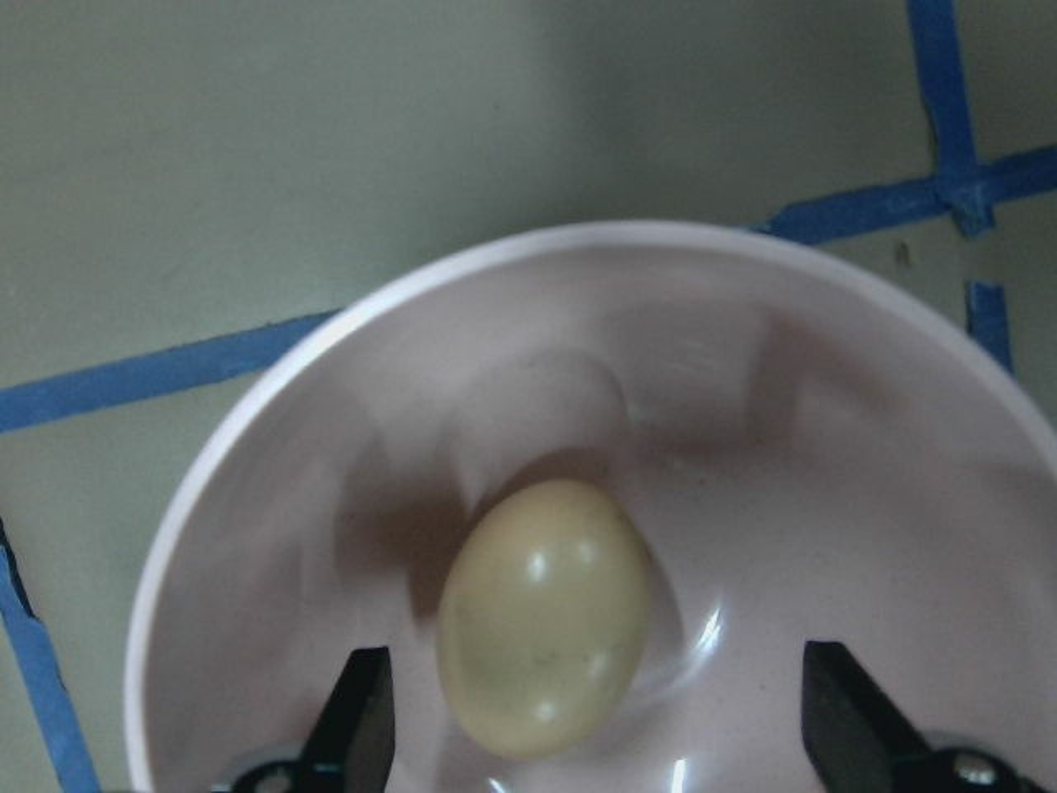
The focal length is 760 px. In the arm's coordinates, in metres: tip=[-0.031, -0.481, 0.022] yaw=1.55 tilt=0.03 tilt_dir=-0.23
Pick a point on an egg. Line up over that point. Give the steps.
Egg: at (545, 602)
Where the gripper would land: (592, 673)
Offset right in the image ≈ -0.009 m
Offset up in the image ≈ 0.020 m
Image right, in the arm's axes = (cos(yaw), sin(yaw)) = (cos(1.55), sin(1.55)) = (0.021, 1.000)
Image up, in the arm's axes = (-sin(yaw), cos(yaw)) = (-1.000, 0.021)
Move = offset right · image right + offset up · image up = -0.009 · (0.021, 1.000) + 0.020 · (-1.000, 0.021) = (-0.020, -0.009) m
New position = tip + move = (-0.031, -0.481) + (-0.020, -0.009) = (-0.051, -0.490) m
Distance to move = √((-0.020)² + (-0.009)²) = 0.022 m
Lined up already (within 0.02 m)? 0.022 ≥ 0.02, so no
